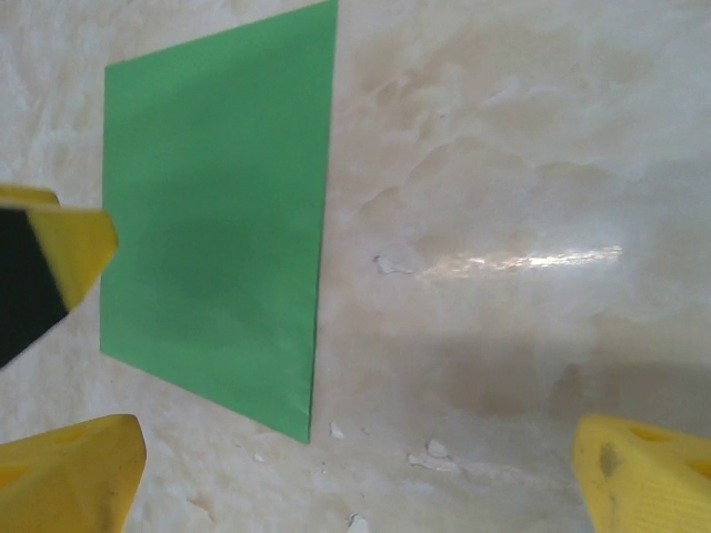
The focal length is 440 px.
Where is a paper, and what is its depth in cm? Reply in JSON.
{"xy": [217, 211], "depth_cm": 23.1}
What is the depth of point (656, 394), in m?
0.125
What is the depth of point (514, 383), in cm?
14.8
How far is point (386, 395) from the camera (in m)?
0.177
